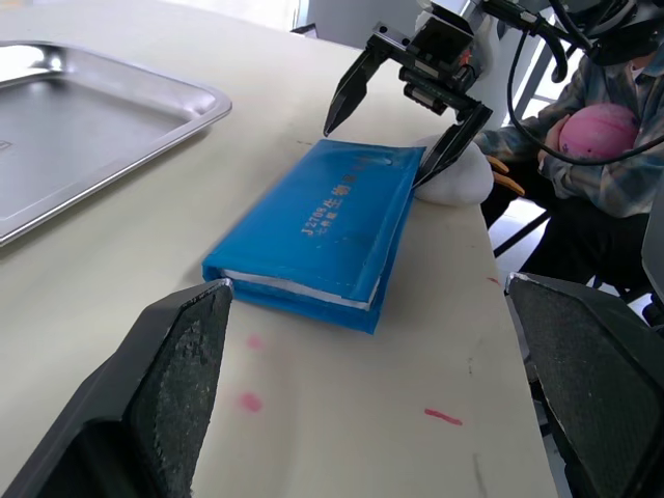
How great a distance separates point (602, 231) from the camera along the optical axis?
2.820 ft

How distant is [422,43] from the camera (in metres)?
0.277

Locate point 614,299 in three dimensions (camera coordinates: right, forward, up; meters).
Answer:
(0.052, 0.075, -0.009)

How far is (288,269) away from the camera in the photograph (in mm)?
189

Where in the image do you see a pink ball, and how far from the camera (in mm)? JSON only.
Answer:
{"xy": [601, 129], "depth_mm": 885}

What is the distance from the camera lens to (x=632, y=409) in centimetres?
6.2

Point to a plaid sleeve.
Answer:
[581,171]

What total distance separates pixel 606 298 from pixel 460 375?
0.409 feet

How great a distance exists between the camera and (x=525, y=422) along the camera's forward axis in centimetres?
17.5

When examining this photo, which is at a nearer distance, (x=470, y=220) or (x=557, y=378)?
(x=557, y=378)

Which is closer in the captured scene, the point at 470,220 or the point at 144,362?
the point at 144,362

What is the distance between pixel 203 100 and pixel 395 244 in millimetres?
218

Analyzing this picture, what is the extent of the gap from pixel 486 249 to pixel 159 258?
0.205m

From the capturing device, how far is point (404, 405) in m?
0.173

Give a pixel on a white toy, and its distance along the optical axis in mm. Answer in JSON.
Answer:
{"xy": [453, 174], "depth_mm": 289}

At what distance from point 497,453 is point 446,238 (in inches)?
5.86

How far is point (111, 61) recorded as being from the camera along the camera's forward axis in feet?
1.189

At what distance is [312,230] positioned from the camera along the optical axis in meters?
0.215

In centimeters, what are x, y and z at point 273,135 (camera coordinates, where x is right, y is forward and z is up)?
(-5.3, 36.2, 10.0)

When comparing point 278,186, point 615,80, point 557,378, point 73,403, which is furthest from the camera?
point 615,80
